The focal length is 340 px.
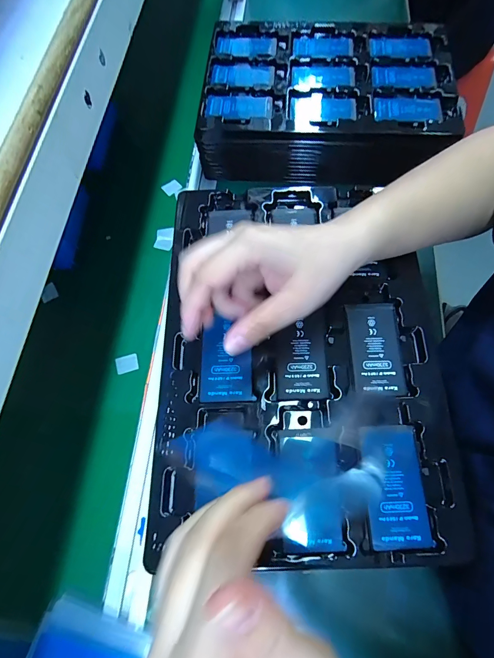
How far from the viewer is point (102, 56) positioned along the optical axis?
309mm

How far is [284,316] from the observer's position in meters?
0.23

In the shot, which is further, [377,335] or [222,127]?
[222,127]

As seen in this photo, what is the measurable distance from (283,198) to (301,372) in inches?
7.26

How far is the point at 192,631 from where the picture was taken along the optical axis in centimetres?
11.2

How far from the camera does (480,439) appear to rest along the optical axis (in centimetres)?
21.2

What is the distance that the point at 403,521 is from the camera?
0.22 meters

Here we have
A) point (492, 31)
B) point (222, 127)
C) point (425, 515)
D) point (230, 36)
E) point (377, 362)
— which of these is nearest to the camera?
point (425, 515)

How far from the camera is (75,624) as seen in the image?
0.29 metres

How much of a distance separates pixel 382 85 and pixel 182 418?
487 mm

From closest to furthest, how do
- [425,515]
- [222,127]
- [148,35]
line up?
[425,515] → [222,127] → [148,35]

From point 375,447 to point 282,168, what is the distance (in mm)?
394

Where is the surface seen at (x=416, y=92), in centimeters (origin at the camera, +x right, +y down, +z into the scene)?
(22.6, -29.9, 45.1)

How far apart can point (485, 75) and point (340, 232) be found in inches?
45.79

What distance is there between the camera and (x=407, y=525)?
21.6 centimetres

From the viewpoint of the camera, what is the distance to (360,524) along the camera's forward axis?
0.22 m

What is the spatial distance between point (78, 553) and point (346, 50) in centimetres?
69.4

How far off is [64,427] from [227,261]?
1.496 ft

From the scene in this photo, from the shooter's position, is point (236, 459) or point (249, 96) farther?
point (249, 96)

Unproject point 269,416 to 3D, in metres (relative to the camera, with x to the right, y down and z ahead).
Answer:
(0.021, 0.073, 0.264)

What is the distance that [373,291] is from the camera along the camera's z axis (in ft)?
0.99

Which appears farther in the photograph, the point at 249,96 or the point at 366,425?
the point at 249,96

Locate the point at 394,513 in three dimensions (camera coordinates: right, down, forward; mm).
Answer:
(108, 135, 221)
